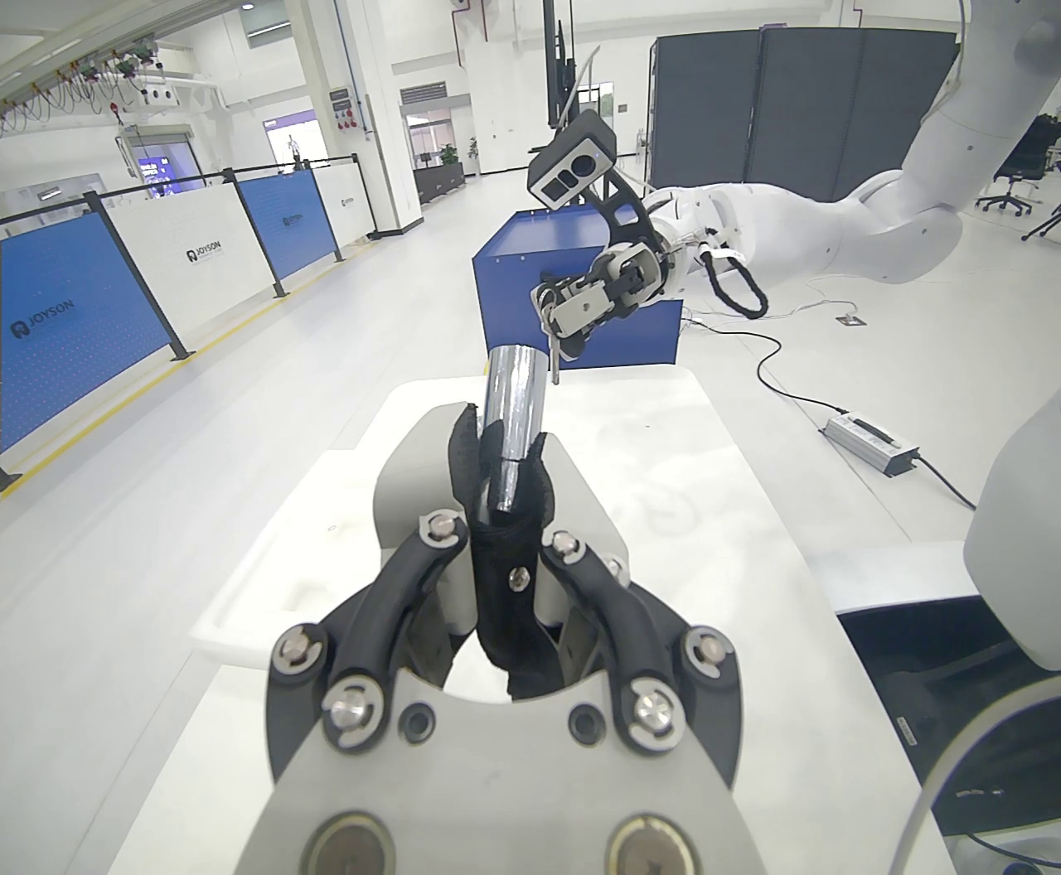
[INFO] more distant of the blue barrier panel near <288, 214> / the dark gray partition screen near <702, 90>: blue barrier panel
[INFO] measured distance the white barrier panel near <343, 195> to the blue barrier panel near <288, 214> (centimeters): 128
